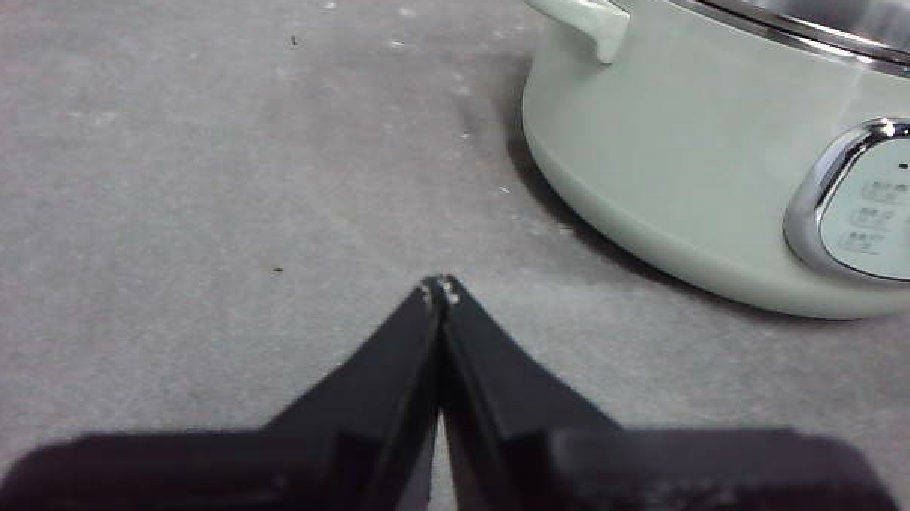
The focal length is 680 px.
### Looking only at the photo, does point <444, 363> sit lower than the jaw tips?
Yes.

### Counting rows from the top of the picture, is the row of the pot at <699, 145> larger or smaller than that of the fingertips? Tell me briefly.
The row number is smaller for the pot at <699, 145>.

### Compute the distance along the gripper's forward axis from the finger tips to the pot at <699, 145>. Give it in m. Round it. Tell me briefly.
About 0.16m.

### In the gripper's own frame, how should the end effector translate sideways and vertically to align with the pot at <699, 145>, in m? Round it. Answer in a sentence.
Move the gripper 0.11m to the right and 0.02m down.

